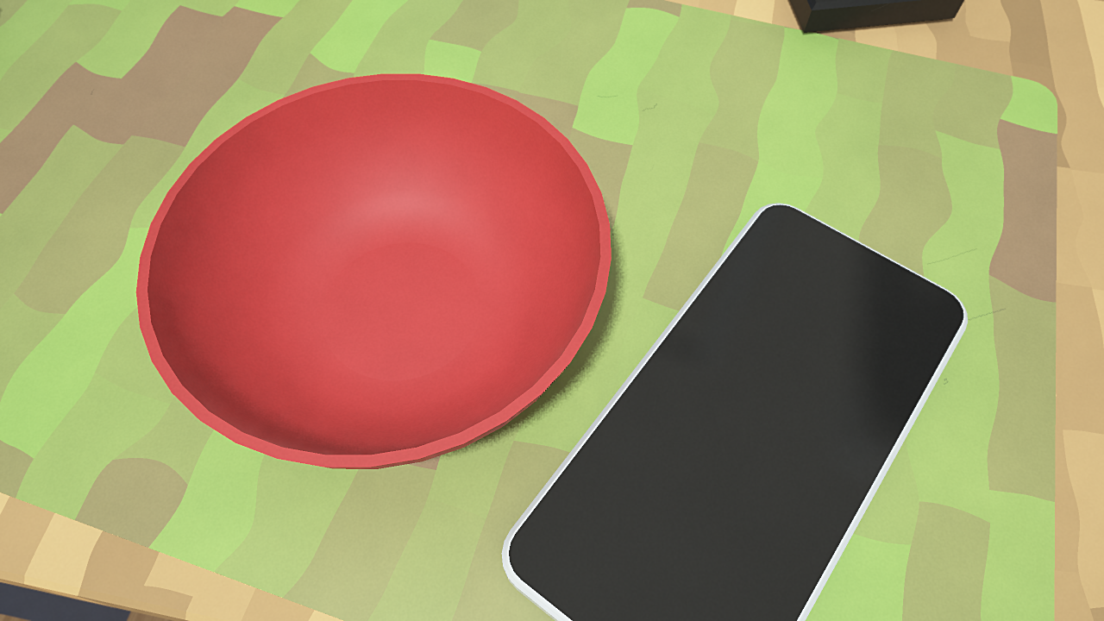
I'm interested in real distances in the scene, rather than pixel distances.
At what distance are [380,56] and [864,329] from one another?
21.4 cm

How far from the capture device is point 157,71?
307mm

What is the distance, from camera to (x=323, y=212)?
0.26 meters

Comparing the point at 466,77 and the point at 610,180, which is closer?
the point at 610,180

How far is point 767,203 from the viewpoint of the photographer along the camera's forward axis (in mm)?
274

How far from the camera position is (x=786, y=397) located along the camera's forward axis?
228 millimetres

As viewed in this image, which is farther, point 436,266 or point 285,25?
point 285,25

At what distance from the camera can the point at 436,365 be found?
238 millimetres

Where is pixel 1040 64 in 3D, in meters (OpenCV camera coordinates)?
(0.200, -0.101, 0.310)

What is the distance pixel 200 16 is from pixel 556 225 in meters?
0.20

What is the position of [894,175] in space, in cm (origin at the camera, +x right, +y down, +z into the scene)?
(12.7, -5.0, 28.0)

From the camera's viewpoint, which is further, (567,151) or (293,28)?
(293,28)

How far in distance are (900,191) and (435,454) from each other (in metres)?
0.20

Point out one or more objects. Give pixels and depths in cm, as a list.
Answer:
- phone [742, 436]: 22.2 cm

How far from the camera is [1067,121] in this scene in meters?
0.29

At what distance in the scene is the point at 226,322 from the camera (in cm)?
23.0

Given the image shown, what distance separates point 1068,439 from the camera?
0.757ft

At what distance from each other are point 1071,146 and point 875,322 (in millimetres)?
125
